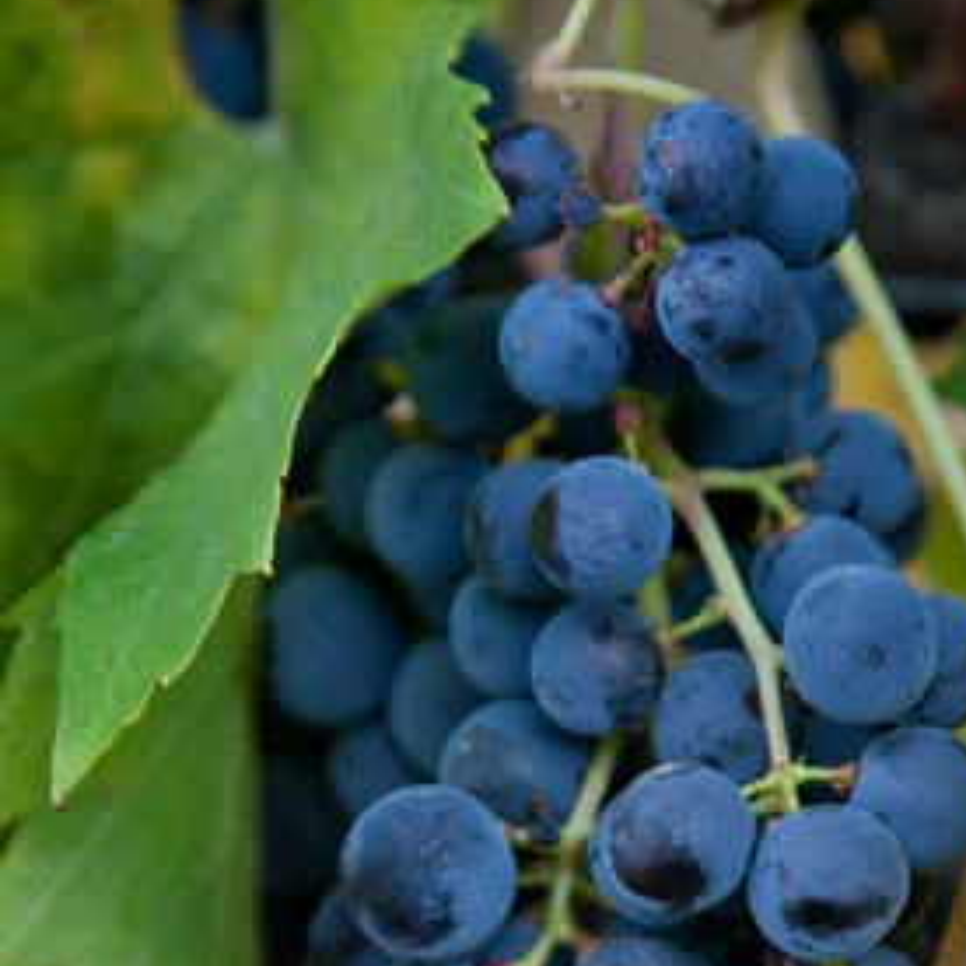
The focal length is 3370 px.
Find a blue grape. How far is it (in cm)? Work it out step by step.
Position in the image: (428, 873)
Edge pixels: (376, 806), (481, 943)
Size in the image = sqrt((481 - 376)**2 + (943 - 806)**2) = 173 px
True size ~ 1.6 cm
Distance from the camera = focal length * true size / size in the image = 3370 * 1.6 / 173 = 31.2 cm
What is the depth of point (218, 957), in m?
0.352
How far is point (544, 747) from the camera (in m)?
0.316
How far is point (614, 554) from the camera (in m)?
0.300
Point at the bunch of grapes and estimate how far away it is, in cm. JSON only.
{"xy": [635, 824], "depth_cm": 29.3}
